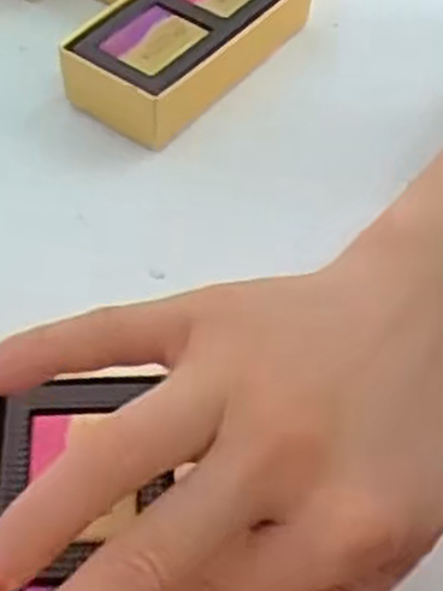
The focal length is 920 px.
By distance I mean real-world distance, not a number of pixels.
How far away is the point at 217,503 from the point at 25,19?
1.011 ft

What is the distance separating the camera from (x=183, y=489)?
0.715 ft

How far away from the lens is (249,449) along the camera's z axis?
221mm

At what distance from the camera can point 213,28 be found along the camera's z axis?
400mm

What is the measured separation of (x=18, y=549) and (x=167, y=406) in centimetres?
4.8

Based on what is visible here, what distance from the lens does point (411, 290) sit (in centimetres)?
25.8

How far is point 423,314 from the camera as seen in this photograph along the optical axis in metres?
0.254

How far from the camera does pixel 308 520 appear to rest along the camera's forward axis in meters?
0.223

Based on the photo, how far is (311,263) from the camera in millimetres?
371

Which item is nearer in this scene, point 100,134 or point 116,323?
point 116,323

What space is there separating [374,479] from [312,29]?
10.86 inches

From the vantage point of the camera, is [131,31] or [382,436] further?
[131,31]

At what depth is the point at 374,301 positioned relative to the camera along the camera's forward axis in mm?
256

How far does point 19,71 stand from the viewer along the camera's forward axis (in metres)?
0.421

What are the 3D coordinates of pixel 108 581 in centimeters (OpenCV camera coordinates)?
(-2.6, 6.3, 21.4)

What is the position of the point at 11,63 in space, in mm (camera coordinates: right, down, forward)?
(-101, -111, 427)

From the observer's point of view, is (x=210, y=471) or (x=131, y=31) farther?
(x=131, y=31)

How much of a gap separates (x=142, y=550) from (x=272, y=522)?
35 millimetres

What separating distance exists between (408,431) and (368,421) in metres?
0.011

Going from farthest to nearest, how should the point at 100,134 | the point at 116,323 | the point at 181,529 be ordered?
the point at 100,134, the point at 116,323, the point at 181,529

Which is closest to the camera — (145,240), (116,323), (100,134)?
(116,323)

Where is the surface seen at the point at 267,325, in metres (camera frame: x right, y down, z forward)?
(0.012, 0.007, 0.244)

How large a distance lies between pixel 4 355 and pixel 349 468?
0.287 feet
